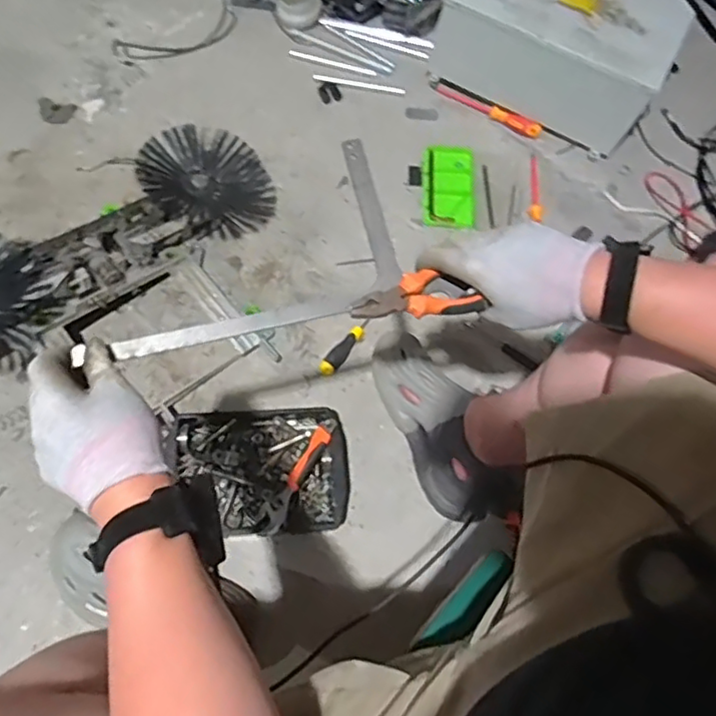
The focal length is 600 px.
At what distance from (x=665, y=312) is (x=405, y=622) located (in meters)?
0.60

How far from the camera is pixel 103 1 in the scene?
130.5cm

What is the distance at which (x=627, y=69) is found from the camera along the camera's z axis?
109.8 centimetres

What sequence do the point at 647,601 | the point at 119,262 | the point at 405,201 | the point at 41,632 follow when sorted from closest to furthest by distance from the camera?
1. the point at 647,601
2. the point at 41,632
3. the point at 119,262
4. the point at 405,201

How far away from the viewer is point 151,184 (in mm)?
990

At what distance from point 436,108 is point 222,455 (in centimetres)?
86.6

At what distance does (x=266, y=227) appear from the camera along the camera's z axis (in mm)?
1131

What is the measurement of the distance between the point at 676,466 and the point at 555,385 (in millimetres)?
191

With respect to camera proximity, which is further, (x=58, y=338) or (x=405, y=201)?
(x=405, y=201)

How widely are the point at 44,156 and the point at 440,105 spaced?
2.744ft

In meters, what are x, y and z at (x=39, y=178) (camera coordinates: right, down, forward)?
(-0.629, -0.353, 1.113)

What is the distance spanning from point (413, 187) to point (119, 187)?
1.912 feet

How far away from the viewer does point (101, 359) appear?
1.576ft

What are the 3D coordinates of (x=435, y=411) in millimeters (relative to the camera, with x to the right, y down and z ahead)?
(111, 74, 919)

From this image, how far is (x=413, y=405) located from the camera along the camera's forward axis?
0.92 m

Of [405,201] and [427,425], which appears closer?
[427,425]

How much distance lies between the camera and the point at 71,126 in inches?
45.75

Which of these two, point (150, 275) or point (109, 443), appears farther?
point (150, 275)

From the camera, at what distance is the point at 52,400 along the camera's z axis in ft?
1.41

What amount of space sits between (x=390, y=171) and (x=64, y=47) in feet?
2.58

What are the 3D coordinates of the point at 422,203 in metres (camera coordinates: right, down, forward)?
(0.126, -0.311, 1.189)

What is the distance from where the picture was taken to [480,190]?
1220 millimetres

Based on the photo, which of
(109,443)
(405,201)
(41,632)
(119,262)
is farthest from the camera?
(405,201)
